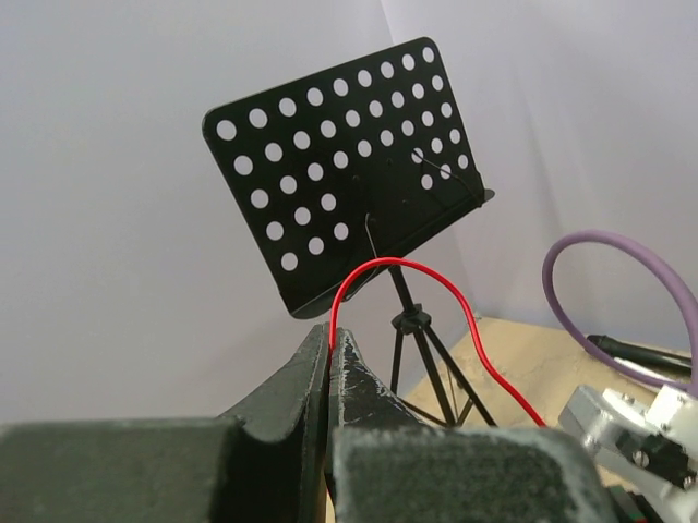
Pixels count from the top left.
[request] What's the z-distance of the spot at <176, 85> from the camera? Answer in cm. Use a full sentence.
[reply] The spot at <176, 85> lies at roughly 67.1 cm from the camera.
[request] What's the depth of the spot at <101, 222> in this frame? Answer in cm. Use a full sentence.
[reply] Looking through the camera, the spot at <101, 222> is about 61.9 cm away.
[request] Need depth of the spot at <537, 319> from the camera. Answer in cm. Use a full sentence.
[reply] The spot at <537, 319> sits 106.0 cm from the camera.
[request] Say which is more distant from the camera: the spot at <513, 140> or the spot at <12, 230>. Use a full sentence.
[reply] When the spot at <513, 140> and the spot at <12, 230> are compared by camera distance, the farther is the spot at <513, 140>.
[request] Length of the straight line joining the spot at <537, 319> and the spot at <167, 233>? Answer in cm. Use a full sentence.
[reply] The distance from the spot at <537, 319> to the spot at <167, 233> is 86.7 cm.
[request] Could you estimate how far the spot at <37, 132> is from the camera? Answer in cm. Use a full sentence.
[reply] The camera sees the spot at <37, 132> at a depth of 56.4 cm.
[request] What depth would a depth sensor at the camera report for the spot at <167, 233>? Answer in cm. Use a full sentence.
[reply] Relative to the camera, the spot at <167, 233> sits at a depth of 67.8 cm.
